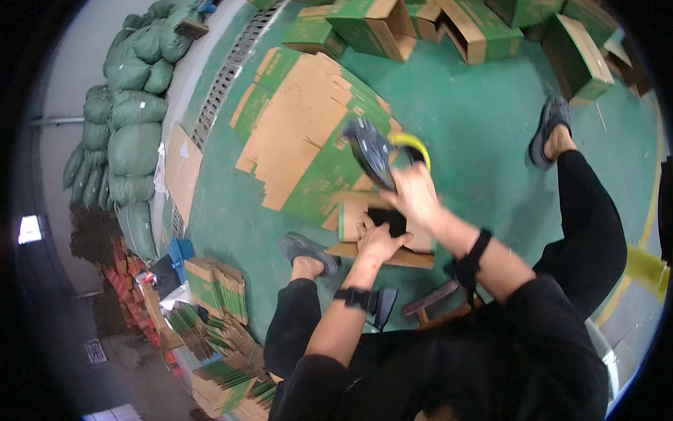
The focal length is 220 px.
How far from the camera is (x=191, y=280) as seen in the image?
1.047 metres

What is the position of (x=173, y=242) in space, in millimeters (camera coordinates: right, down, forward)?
(-1255, 239, 1310)

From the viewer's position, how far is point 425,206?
1.053 feet

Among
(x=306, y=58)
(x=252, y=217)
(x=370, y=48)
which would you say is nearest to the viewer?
(x=306, y=58)

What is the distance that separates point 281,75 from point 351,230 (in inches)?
21.34

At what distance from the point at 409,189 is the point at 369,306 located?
0.651ft

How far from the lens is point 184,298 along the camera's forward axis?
1.059 meters

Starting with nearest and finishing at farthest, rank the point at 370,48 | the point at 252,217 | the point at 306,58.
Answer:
the point at 306,58, the point at 370,48, the point at 252,217

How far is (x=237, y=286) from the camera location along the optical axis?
966 mm

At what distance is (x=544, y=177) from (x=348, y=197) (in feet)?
1.859

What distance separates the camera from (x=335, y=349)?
0.283 metres

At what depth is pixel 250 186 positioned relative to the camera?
94.0cm

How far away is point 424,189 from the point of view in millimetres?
328

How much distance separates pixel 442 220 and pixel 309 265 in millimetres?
498

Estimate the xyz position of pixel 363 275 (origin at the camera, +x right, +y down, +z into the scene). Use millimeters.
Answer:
(43, 106, 342)

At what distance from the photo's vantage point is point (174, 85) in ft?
5.358

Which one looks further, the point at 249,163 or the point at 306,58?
the point at 249,163

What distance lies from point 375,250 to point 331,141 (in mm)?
320

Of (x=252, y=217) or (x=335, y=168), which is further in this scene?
(x=252, y=217)

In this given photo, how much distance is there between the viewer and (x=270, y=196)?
23.35 inches

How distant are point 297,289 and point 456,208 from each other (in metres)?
0.520

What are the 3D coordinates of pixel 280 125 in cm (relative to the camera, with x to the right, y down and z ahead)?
(-15.4, -23.1, 54.9)

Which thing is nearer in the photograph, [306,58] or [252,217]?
[306,58]
